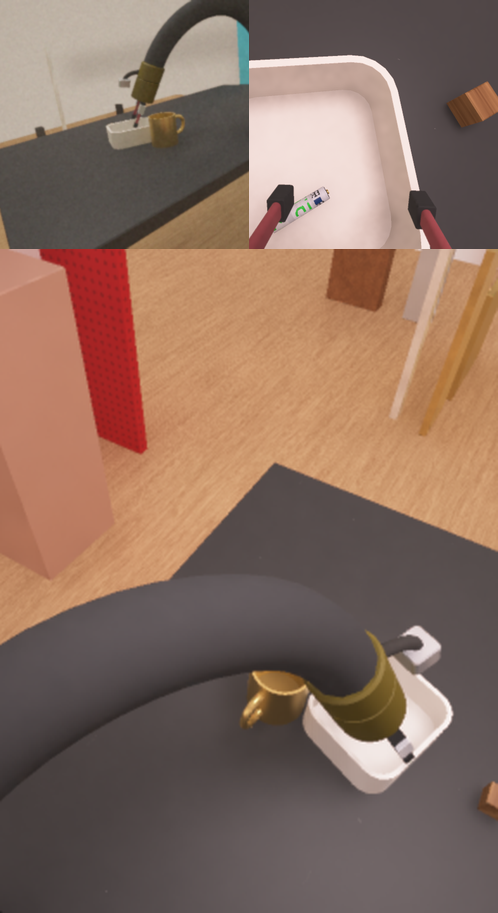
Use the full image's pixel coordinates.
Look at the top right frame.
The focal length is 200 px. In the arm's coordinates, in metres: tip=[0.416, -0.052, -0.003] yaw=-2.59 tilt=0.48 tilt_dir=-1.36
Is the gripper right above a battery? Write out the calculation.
Battery: pixel (305, 206)
Going straight down, the gripper lands at: (341, 190)
Offset right in the picture ≈ -0.027 m
Offset up in the picture ≈ -0.011 m
Picture right, in the arm's axes = (cos(yaw), sin(yaw)) = (cos(-2.59), sin(-2.59)) = (-0.852, -0.524)
Picture up, in the arm's axes = (-sin(yaw), cos(yaw)) = (0.524, -0.852)
Move = offset right * picture right + offset up * picture up = -0.027 * (-0.852, -0.524) + (-0.011) * (0.524, -0.852) = (0.017, 0.024) m
New position = tip + move = (0.416, -0.052) + (0.017, 0.024) = (0.433, -0.028) m
Length of the move = sqrt(0.017^2 + 0.024^2) = 0.029 m
Lined up (within 0.02 m)? 0.029 >= 0.02, so no
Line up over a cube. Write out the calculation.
Cube: pixel (475, 105)
Going straight down, the gripper lands at: (341, 190)
Offset right in the picture ≈ 0.106 m
Offset up in the picture ≈ 0.072 m
Picture right, in the arm's axes = (cos(yaw), sin(yaw)) = (cos(-2.59), sin(-2.59)) = (-0.852, -0.524)
Picture up, in the arm's axes = (-sin(yaw), cos(yaw)) = (0.524, -0.852)
Move = offset right * picture right + offset up * picture up = 0.106 * (-0.852, -0.524) + 0.072 * (0.524, -0.852) = (-0.053, -0.117) m
New position = tip + move = (0.416, -0.052) + (-0.053, -0.117) = (0.363, -0.169) m
Length of the move = sqrt((-0.053)^2 + (-0.117)^2) = 0.128 m
Already lined up (within 0.02 m)? 0.128 >= 0.02, so no
